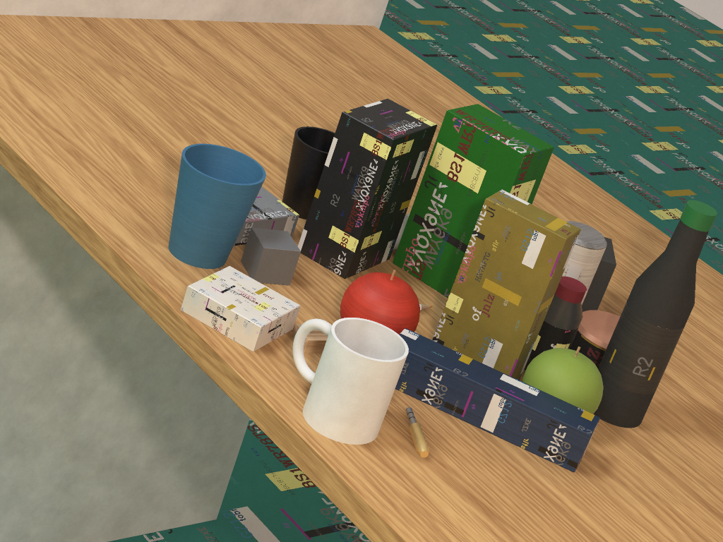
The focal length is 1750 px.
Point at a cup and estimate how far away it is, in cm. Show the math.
Location: (212, 203)
Opposite edges: (208, 268), (226, 147)
Size in pixels = sqrt((226 - 208)^2 + (268 - 147)^2) = 122 px
Actual size: about 12.3 cm
Depth = focal length * actual size / size in pixels = 1750 * 12.3 / 122 = 176.4 cm
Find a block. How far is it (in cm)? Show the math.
Location: (270, 256)
Opposite edges: (262, 282), (279, 230)
Size in pixels = sqrt((279 - 262)^2 + (282 - 230)^2) = 55 px
Actual size: about 5.7 cm
Depth = focal length * actual size / size in pixels = 1750 * 5.7 / 55 = 181.4 cm
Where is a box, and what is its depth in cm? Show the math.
Location: (505, 283)
Opposite edges: (474, 359), (536, 207)
Size in pixels = sqrt((536 - 474)^2 + (359 - 207)^2) = 164 px
Actual size: about 16.2 cm
Depth = focal length * actual size / size in pixels = 1750 * 16.2 / 164 = 172.9 cm
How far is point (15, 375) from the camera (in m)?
2.503
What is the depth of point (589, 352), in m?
1.791
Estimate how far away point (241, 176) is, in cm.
175.4
